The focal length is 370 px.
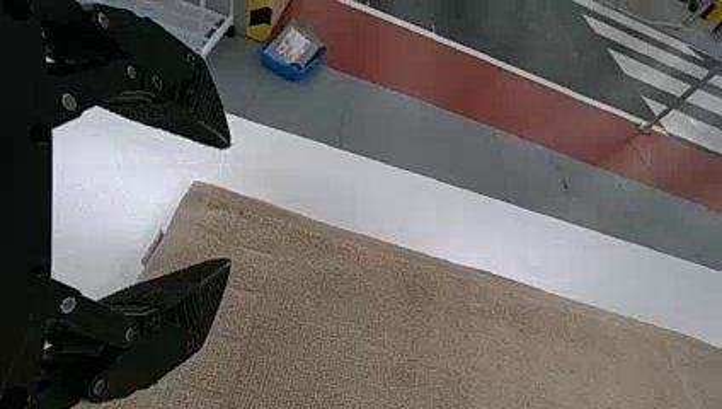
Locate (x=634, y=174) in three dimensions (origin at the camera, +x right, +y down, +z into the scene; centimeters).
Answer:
(175.6, -18.2, 234.8)

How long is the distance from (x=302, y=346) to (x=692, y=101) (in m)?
5.039

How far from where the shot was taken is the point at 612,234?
1.856 metres

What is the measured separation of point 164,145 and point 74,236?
9.6cm

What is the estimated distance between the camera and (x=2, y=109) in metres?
0.090

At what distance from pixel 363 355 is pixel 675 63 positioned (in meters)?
5.986

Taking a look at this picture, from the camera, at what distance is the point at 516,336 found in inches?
10.89

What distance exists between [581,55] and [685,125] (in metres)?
1.090

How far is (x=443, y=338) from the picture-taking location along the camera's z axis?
0.847ft

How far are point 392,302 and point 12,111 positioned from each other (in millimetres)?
227

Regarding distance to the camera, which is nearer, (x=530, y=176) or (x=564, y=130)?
(x=530, y=176)

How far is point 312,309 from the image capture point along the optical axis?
24.7cm

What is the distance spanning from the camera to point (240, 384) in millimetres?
206

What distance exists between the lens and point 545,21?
3.875 metres

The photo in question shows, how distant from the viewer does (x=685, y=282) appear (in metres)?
0.405

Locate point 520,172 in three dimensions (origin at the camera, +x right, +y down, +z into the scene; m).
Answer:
(0.831, -0.157, 1.923)

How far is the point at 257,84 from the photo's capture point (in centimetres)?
166.6

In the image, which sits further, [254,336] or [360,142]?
[360,142]

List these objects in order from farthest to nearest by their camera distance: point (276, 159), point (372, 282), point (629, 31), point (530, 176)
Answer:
point (629, 31)
point (530, 176)
point (276, 159)
point (372, 282)

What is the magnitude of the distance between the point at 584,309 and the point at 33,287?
353 mm

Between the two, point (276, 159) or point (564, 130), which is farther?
point (564, 130)

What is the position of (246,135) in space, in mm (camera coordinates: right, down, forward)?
(-103, -61, 331)

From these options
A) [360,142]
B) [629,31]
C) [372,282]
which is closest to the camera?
[372,282]
